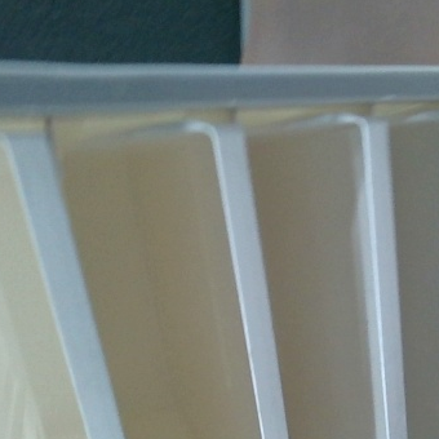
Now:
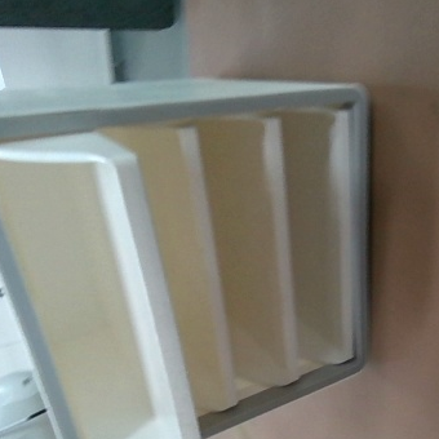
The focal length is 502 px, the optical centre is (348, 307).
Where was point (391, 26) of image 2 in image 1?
out of view
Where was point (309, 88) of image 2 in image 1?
[435, 67]
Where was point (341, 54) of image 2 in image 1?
out of view
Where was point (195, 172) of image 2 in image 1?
[241, 204]
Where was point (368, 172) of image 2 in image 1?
out of view
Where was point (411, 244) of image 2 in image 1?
out of view
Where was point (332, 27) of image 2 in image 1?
out of view
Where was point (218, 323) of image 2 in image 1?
out of view
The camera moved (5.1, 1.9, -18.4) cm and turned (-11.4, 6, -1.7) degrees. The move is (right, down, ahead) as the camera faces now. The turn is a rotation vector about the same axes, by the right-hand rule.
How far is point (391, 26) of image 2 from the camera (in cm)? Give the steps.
In image 1: out of view, so can't triangulate
Depth ~ 38.0 cm
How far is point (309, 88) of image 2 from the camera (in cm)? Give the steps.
In image 1: (435, 67)
Lens distortion: small
Corrected for the turn = (435, 67) rotated by (11.4, -6, 1.7) degrees = (398, -63)
Shift in y = -63 - 88 = -151 px
Pixels from centre = -63 - 307 = -370 px
Depth = (focal length * move down - pixels from centre * move ahead) / shift = (502 * 1.9 - (-370) * (-18.4)) / (-151) = (953.8 - 6808) / (-151) = -5854.2 / (-151) = 38.8 cm
